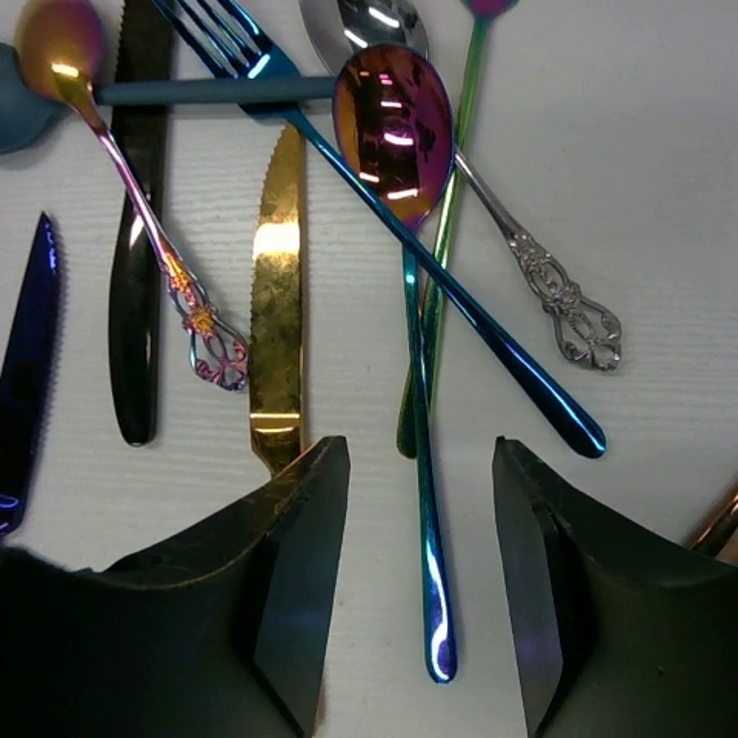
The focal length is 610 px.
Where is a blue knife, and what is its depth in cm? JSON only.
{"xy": [16, 392], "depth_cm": 21.7}
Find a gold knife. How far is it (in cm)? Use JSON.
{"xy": [279, 292], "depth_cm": 20.8}
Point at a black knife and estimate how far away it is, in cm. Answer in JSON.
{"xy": [139, 231], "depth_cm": 21.0}
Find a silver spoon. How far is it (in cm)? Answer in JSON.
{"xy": [546, 277], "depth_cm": 19.8}
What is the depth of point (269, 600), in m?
0.081
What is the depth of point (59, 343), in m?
0.219
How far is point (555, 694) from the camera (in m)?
0.081
